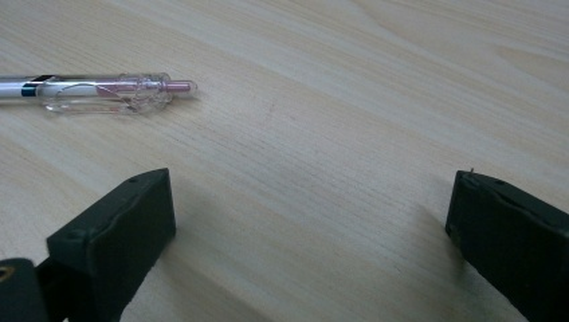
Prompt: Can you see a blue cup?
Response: No.

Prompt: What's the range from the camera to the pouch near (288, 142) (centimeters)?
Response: I don't see the pouch anywhere in the frame.

